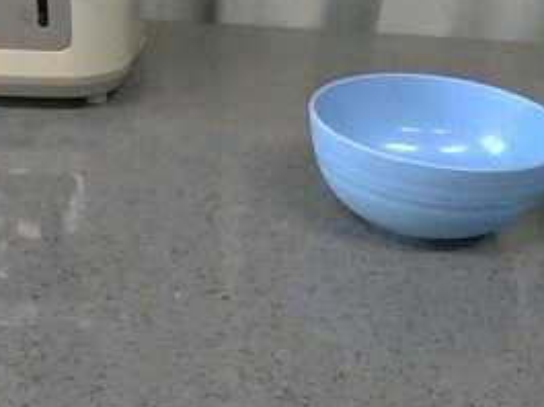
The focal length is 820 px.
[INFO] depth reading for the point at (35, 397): 12 inches
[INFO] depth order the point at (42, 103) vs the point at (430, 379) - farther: The point at (42, 103)
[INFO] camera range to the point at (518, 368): 13 inches
